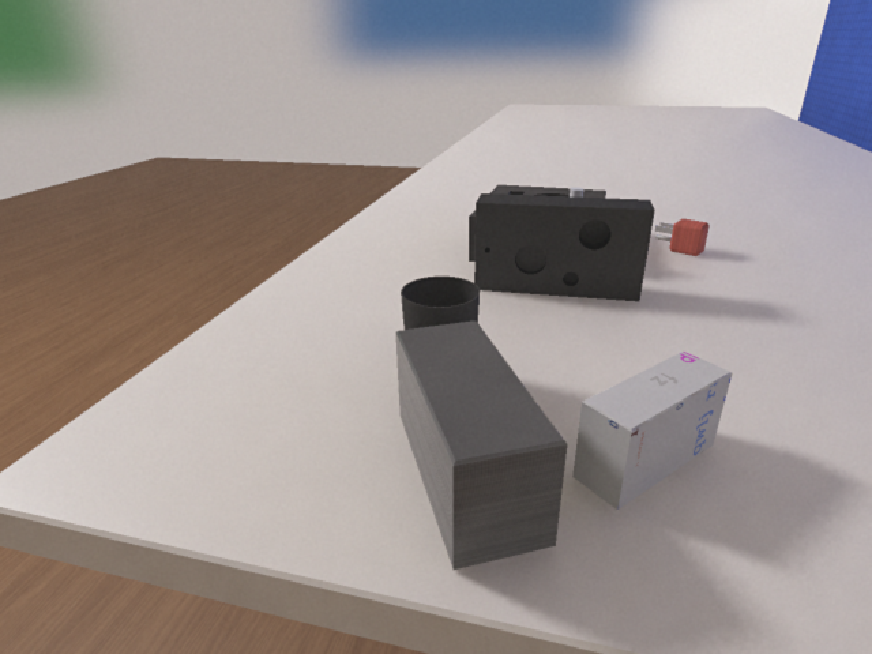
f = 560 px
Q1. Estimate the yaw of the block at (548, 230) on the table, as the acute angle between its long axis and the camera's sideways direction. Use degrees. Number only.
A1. 12

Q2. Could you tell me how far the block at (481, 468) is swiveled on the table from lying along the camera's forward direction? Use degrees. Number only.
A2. 14

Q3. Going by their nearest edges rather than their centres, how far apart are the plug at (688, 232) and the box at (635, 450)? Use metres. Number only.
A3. 0.30

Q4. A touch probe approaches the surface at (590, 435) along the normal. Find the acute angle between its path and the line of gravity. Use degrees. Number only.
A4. 90

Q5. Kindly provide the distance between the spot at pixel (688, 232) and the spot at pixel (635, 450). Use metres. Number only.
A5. 0.38

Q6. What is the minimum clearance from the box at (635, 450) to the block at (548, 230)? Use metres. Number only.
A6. 0.17

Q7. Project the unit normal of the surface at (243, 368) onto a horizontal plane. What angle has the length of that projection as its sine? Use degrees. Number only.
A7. 0

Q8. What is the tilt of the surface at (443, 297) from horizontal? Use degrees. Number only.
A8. 87

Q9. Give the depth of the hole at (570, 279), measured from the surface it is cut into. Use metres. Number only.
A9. 0.01

